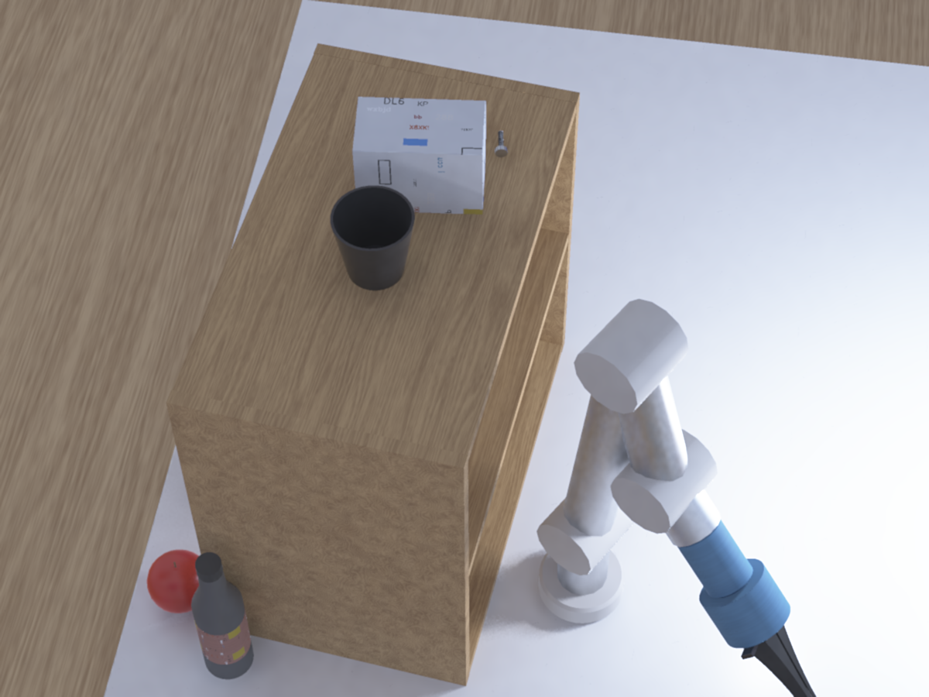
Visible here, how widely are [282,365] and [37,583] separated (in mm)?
1516

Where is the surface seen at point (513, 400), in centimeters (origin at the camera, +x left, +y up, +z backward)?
(-5.8, -6.0, -232.1)

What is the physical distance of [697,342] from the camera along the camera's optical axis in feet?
8.798

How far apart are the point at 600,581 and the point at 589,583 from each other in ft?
0.060

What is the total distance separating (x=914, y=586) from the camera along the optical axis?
2462 millimetres

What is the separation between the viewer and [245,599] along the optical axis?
235.3 centimetres

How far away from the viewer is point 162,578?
2.397 meters

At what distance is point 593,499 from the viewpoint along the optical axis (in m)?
2.222

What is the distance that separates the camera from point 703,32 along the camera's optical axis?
4180 mm

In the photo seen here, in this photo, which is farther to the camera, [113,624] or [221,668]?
[113,624]

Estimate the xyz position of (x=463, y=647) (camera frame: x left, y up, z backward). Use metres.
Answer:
(0.001, -0.348, -2.304)

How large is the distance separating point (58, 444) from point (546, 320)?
1.297 meters

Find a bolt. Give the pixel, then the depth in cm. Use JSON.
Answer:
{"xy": [501, 147], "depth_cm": 221.4}

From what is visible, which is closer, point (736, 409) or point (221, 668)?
point (221, 668)

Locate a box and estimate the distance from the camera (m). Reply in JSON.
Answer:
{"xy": [423, 151], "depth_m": 2.098}

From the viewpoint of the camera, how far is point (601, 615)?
2.424m

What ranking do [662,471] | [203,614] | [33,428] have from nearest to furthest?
[662,471] < [203,614] < [33,428]

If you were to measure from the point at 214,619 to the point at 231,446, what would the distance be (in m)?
0.297

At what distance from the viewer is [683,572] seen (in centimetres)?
247.5
